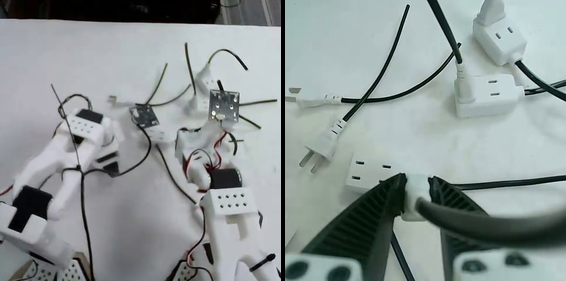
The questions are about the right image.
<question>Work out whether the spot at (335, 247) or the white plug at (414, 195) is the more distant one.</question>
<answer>white plug at (414, 195)</answer>
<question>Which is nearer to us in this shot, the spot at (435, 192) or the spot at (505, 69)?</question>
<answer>spot at (435, 192)</answer>
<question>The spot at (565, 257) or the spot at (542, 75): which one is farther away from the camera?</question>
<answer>spot at (542, 75)</answer>
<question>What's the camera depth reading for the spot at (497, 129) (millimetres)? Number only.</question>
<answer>225</answer>
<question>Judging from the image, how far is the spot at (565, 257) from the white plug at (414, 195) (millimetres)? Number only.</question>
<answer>136</answer>
